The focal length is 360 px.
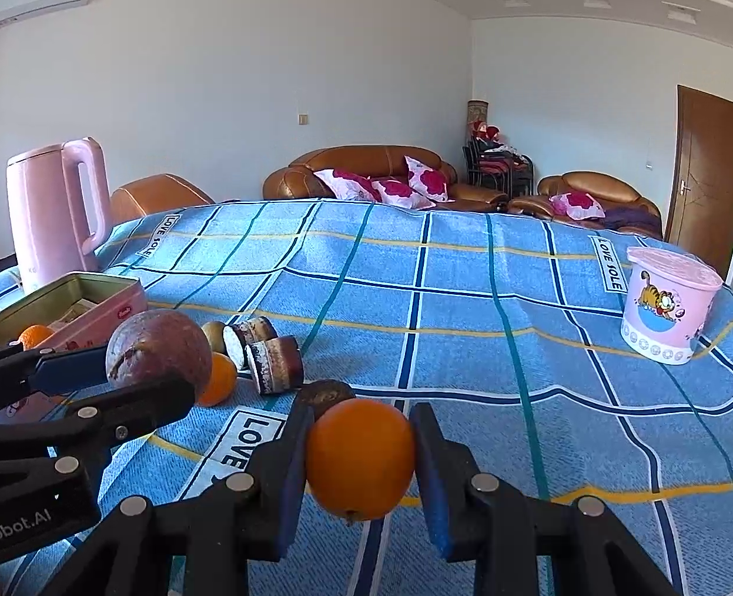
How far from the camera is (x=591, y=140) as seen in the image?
316.8 centimetres

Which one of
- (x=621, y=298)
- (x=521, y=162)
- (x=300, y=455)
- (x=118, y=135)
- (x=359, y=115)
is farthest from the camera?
(x=521, y=162)

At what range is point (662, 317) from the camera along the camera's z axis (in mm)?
230

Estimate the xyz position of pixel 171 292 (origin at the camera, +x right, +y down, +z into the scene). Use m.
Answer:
(-0.217, -0.009, 0.362)

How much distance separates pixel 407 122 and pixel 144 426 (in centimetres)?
384.5

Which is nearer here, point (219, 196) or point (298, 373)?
point (298, 373)

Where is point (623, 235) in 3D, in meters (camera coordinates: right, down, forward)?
(0.360, -0.093, 0.406)

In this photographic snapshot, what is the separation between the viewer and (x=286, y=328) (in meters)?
0.291

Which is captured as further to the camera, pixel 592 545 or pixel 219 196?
pixel 219 196

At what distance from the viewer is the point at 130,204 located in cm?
114.3

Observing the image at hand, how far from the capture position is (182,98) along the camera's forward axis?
6.359 feet

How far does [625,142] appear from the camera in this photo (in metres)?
2.895

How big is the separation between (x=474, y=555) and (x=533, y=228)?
423 millimetres

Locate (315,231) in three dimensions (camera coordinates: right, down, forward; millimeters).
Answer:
(-62, -82, 436)

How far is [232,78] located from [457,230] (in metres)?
2.515

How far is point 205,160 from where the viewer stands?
7.263ft

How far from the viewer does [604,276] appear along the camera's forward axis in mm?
353

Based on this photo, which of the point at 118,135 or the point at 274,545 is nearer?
the point at 274,545

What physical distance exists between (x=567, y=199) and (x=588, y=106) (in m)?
1.369

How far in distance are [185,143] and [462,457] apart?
101.89 inches

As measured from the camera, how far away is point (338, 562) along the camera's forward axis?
117 mm

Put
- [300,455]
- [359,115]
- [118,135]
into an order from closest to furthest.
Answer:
1. [300,455]
2. [118,135]
3. [359,115]

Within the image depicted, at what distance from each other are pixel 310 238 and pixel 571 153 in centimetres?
412.0
